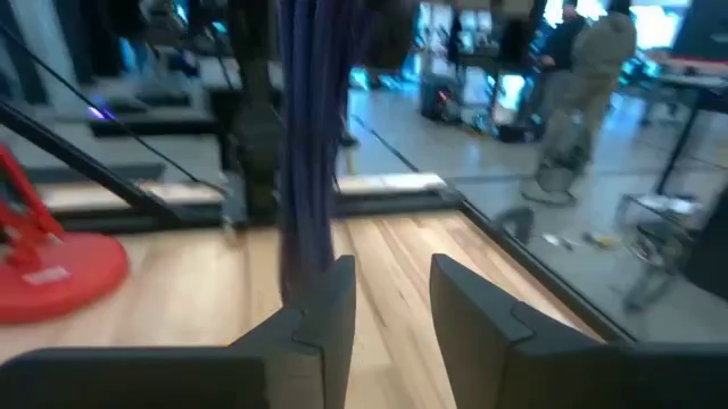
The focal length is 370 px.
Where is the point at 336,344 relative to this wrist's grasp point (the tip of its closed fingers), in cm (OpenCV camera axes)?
(-1.5, 0.6, -4.4)

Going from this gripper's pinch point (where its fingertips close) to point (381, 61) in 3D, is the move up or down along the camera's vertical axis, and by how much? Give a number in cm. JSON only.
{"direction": "up", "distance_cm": 7.7}

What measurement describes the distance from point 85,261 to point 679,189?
12.579 feet

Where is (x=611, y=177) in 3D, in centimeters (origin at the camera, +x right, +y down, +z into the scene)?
(244.0, -28.1, 357.3)

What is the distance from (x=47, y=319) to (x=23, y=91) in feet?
17.996

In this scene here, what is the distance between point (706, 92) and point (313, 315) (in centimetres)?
326.2

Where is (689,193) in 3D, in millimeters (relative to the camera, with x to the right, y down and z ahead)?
(2572, -101, 2859)

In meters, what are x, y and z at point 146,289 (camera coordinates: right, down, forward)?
(-0.262, 0.100, 0.445)

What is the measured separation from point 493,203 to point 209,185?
255.6 cm

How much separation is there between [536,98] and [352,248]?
15.702ft

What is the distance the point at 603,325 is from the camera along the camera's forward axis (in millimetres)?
425

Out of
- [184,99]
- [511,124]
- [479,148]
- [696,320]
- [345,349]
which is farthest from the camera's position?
[511,124]

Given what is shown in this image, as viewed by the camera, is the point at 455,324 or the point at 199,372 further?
the point at 455,324

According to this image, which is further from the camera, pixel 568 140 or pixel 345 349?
pixel 568 140

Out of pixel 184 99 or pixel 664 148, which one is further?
pixel 664 148

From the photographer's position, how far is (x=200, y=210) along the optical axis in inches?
23.25

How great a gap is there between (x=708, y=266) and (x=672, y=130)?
4.482m

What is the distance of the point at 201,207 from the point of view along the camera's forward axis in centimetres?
60.7

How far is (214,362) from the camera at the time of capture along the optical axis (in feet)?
0.112

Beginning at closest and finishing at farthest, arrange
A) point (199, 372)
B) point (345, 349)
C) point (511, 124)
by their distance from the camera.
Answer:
point (199, 372)
point (345, 349)
point (511, 124)

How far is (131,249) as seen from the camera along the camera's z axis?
1.702 feet

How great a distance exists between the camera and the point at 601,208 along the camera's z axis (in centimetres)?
291.2

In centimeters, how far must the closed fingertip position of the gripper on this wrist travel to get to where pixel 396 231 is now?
51.2

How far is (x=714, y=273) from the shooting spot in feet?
6.324

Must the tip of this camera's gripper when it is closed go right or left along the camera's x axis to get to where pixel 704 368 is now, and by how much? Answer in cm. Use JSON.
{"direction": "right", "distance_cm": 2.2}

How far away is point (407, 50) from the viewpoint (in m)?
0.149

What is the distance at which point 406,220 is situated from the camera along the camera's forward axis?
2.149 feet
